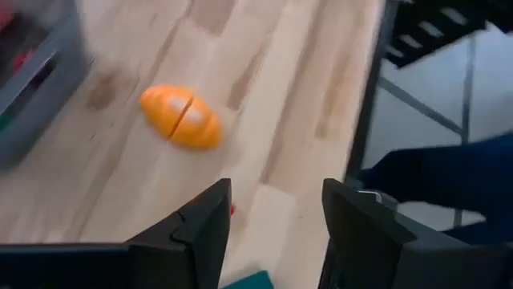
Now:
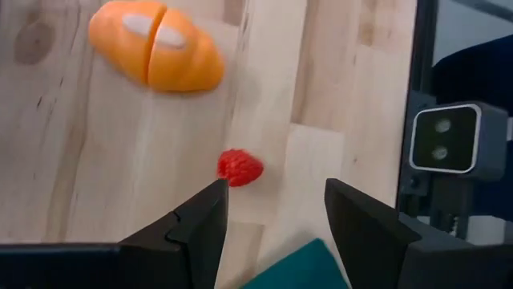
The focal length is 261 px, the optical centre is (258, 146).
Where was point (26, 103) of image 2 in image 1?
[84, 135]
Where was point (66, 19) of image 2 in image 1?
[126, 87]
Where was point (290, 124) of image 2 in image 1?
[258, 183]
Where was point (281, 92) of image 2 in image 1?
[256, 160]
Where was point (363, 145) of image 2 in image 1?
[307, 208]
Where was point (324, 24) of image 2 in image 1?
[293, 120]
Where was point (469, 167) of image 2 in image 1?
hidden
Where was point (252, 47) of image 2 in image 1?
[242, 127]
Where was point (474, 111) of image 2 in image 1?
[376, 197]
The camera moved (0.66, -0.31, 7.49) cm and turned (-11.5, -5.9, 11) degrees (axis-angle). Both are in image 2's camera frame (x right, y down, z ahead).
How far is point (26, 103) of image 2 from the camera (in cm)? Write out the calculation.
Match in image 1: (84, 135)
Lens distortion: small
Corrected for the turn = (84, 135) rotated by (11.5, 5.9, -11) degrees = (114, 114)
Parallax in x = 114 - 26 = 88 px
Pixels from centre = 114 - 258 = -144 px
Depth = (focal length · move right - pixels from centre · move ahead) / parallax = (261 · 0.66 - (-144) · 7.49) / 88 = (172.26 - (-1078.56)) / 88 = 1250.82 / 88 = 14.2 cm
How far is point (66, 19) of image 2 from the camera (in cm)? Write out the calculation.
Match in image 1: (126, 87)
Lens distortion: small
Corrected for the turn = (126, 87) rotated by (11.5, 5.9, -11) degrees = (138, 58)
Parallax in x = 138 - 66 = 72 px
Pixels from centre = 138 - 258 = -120 px
Depth = (focal length · move right - pixels from centre · move ahead) / parallax = (261 · 0.66 - (-120) · 7.49) / 72 = (172.26 - (-898.8)) / 72 = 1071.06 / 72 = 14.9 cm
